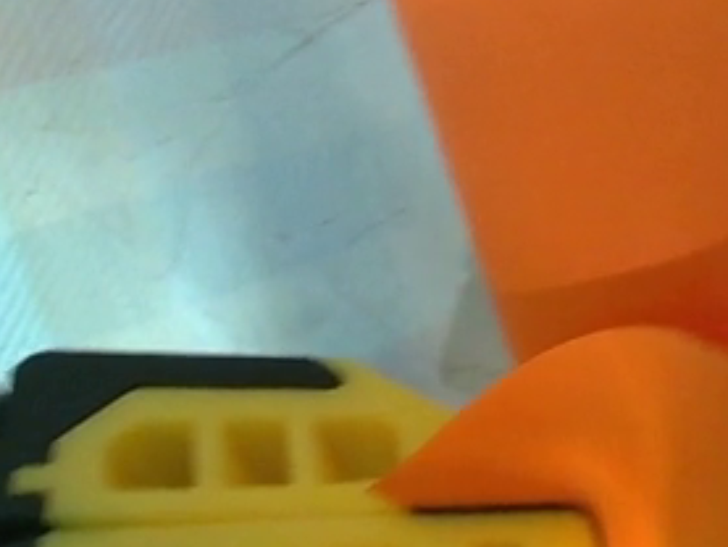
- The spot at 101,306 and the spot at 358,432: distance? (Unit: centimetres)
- about 18.0 centimetres
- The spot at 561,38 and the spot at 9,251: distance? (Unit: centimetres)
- about 29.8 centimetres
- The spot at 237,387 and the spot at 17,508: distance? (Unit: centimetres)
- about 2.9 centimetres
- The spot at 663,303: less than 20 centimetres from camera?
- yes
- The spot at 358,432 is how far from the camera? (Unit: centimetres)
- about 12.8 centimetres
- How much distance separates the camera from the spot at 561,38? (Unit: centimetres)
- about 10.4 centimetres
